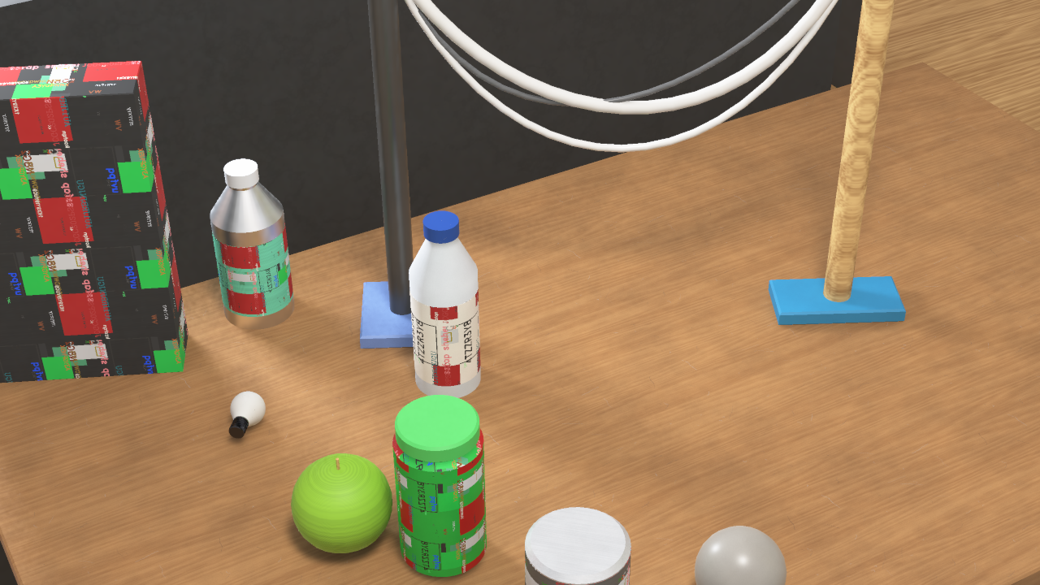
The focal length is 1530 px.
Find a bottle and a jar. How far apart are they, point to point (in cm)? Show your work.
Bottle: pixel (444, 310), depth ≈ 130.1 cm
Jar: pixel (440, 485), depth ≈ 112.3 cm
Offset across the image ≈ 12.6 cm
Depth offset = 130.1 - 112.3 = 17.8 cm
Distance = sqrt(offset across the image^2 + depth offset^2) = sqrt(12.6^2 + 17.8^2) = 21.8 cm
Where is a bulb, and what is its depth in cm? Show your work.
Pixel: (245, 413)
Opposite edges: (230, 425), (259, 396)
Size in the image = sqrt((259 - 230)^2 + (425 - 396)^2) = 41 px
Physical size ≈ 3.5 cm
Depth = focal length * physical size / size in the image = 1530 * 3.5 / 41 = 130.6 cm
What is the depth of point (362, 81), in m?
1.683
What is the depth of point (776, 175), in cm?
165.7
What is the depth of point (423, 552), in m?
1.168
